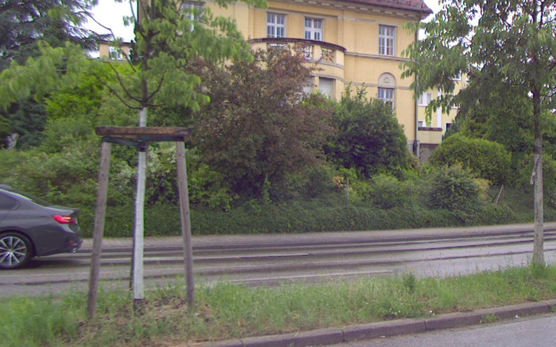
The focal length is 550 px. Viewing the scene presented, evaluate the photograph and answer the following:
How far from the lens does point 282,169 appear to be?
59.7 ft

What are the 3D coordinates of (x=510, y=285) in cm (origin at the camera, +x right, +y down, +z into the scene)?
(317, 147, 713)

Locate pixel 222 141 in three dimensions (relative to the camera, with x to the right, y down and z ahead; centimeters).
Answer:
(-160, -94, 1712)

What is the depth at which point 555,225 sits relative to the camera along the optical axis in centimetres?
2194

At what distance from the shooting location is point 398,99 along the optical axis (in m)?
29.5

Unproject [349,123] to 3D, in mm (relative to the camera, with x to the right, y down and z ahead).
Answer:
(2901, -1945, 21923)

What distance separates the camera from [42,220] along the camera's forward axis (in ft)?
34.4

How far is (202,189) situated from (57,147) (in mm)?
5158

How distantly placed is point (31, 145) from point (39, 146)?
120 inches

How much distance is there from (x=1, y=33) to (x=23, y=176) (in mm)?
18187

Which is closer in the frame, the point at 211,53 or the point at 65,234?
the point at 211,53

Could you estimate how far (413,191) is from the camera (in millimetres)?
20177

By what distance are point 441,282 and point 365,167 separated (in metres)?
15.5

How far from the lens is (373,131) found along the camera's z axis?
22.0 metres

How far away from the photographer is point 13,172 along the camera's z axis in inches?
582

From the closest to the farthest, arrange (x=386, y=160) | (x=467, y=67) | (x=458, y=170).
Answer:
1. (x=467, y=67)
2. (x=458, y=170)
3. (x=386, y=160)

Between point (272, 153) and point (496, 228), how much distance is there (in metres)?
8.82

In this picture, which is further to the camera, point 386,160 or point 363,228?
point 386,160

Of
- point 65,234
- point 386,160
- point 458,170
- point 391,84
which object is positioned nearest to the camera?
point 65,234

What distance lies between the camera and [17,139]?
70.4ft

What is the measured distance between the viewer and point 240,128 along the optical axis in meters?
16.6

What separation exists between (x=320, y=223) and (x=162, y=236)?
4965mm

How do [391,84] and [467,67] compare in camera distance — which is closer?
[467,67]
